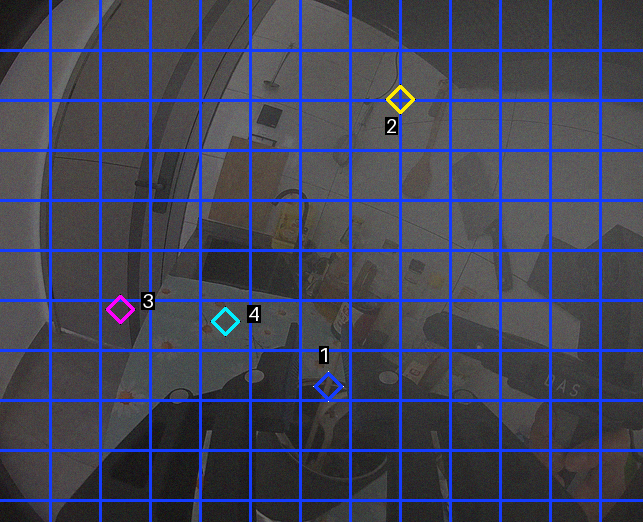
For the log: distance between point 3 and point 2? 160.5 centimetres
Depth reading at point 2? 69.9 centimetres
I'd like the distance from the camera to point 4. 47.7 centimetres
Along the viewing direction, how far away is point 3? 98.5 centimetres
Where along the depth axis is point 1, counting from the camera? 19.7 centimetres
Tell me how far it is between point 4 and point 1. 34.7 centimetres
